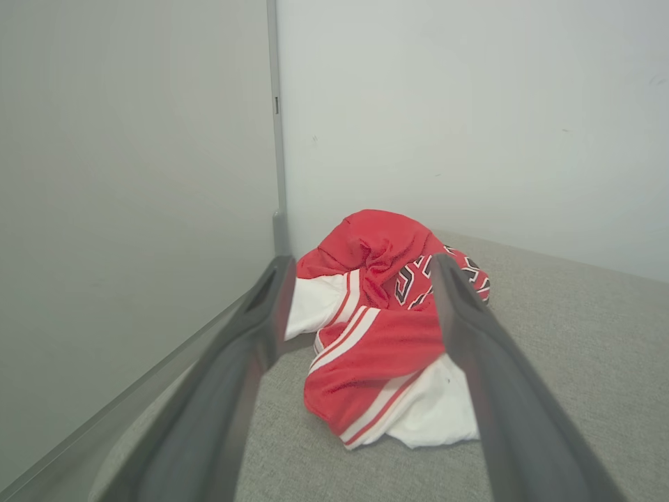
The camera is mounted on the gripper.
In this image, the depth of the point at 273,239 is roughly 94.9 cm.
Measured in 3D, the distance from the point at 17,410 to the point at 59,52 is 51.0 cm.
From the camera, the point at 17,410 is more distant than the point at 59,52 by 8.4 cm.
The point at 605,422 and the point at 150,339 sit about 73.7 cm from each other.
